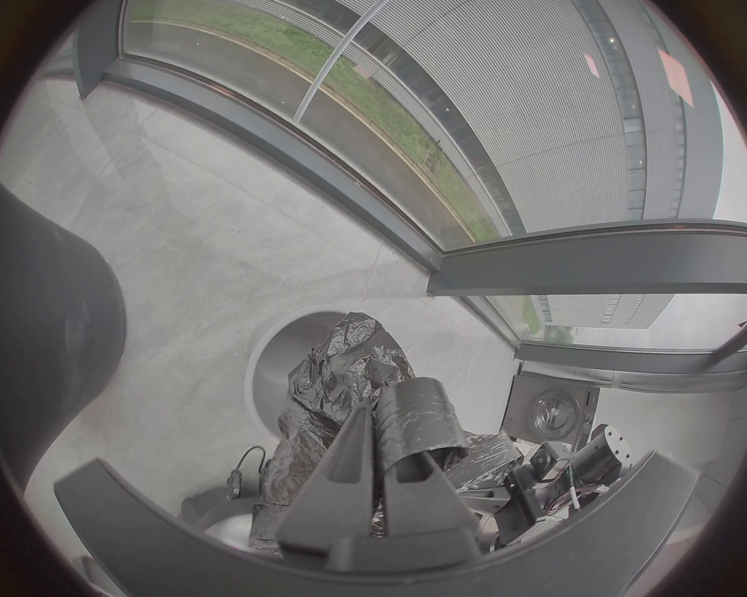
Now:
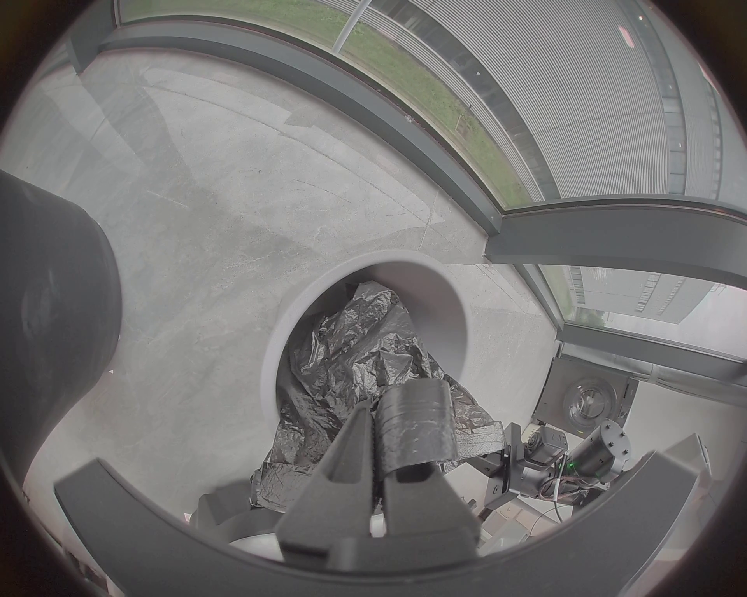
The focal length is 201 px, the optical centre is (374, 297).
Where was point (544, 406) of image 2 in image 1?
[510, 421]
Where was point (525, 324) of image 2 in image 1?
[475, 346]
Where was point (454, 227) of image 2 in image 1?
[398, 269]
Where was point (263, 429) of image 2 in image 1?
[238, 438]
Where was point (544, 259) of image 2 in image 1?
[470, 293]
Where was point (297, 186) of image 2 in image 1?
[267, 243]
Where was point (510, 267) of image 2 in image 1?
[455, 299]
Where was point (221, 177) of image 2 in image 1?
[209, 234]
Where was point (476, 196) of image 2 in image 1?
[416, 243]
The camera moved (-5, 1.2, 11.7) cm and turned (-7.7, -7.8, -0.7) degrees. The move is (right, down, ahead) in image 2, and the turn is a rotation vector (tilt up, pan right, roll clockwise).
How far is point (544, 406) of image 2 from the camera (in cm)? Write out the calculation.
Match in image 1: (510, 421)
Lens distortion: too large to triangulate
Depth by eye ≈ 129.5 cm
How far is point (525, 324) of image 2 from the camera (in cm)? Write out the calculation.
Match in image 1: (475, 346)
Lens distortion: too large to triangulate
Depth by eye ≈ 83.6 cm
